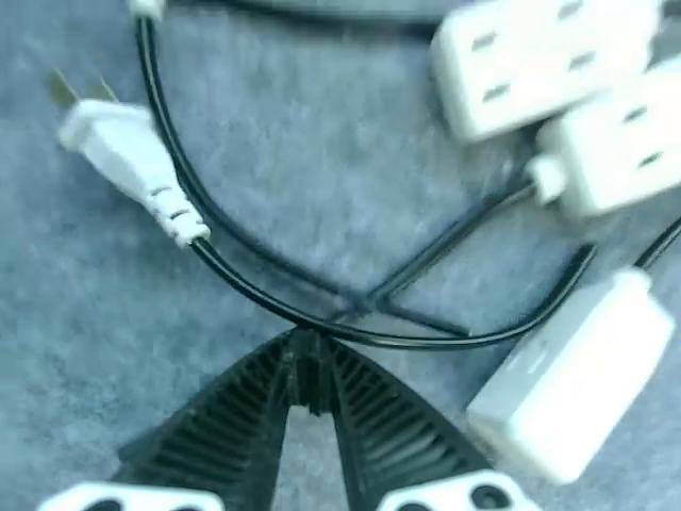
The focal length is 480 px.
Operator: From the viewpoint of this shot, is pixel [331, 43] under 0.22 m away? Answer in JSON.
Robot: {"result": true}
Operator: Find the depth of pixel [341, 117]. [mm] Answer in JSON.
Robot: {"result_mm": 136}
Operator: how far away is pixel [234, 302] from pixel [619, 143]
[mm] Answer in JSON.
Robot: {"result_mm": 109}
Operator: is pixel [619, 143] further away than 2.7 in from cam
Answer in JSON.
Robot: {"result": true}
